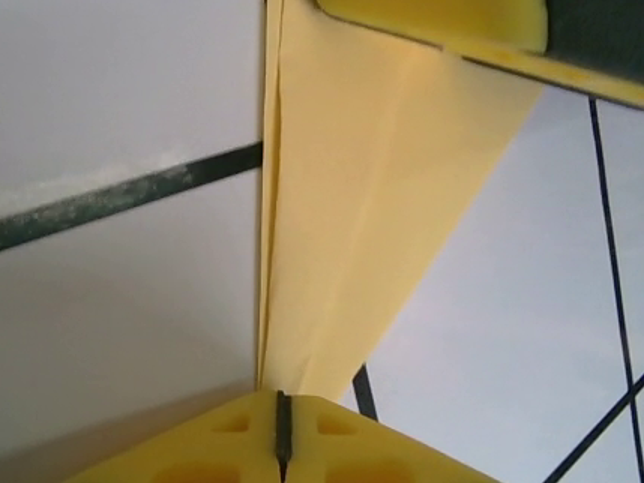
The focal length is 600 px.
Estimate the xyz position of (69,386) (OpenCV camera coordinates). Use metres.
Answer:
(-0.033, 0.019, 0.075)

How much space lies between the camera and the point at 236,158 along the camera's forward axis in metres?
0.090

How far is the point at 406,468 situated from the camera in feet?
0.238

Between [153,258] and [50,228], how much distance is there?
0.049ft

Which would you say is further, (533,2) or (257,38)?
(257,38)

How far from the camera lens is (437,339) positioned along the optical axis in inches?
4.88

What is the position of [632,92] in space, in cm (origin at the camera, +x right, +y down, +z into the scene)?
(4.3, -2.1, 8.4)

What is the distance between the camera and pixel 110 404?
7.9 centimetres

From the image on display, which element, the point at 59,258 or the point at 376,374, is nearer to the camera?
the point at 59,258

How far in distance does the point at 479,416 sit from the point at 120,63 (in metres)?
0.105

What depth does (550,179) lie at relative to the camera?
0.491ft

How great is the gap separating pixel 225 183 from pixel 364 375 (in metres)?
0.045

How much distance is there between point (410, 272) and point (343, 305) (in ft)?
0.060

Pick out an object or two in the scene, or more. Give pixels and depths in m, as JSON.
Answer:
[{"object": "wedge", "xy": [376, 179], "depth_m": 0.110}]

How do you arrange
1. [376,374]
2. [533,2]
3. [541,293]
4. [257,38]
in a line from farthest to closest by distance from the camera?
[541,293], [376,374], [257,38], [533,2]

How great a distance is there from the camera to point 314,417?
0.084m

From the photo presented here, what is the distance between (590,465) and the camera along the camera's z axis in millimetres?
170

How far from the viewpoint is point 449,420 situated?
0.419ft
